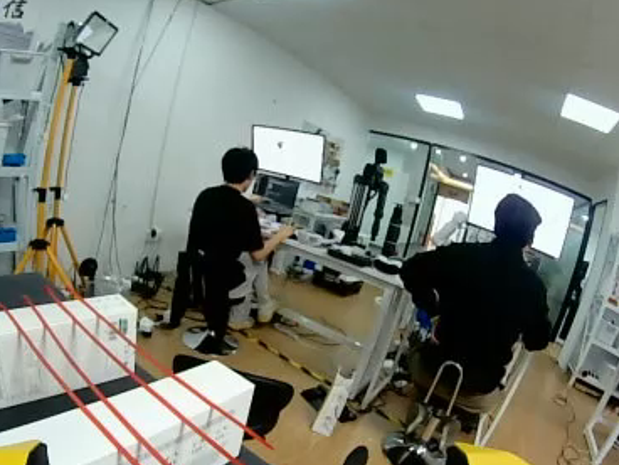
The surface at <278, 314> from the surface at <273, 76>, distance?
A. 8.8 feet
B. 13.8 feet
C. 21.6 feet
D. 33.8 feet
A.
The surface at <44, 93> from the surface at <241, 135>, distance?
A. 4.9 feet
B. 7.5 feet
B.
The surface at <386, 12> from the surface at <103, 172>, distance?
A. 5.5 feet
B. 3.6 feet
C. 8.4 feet
C.
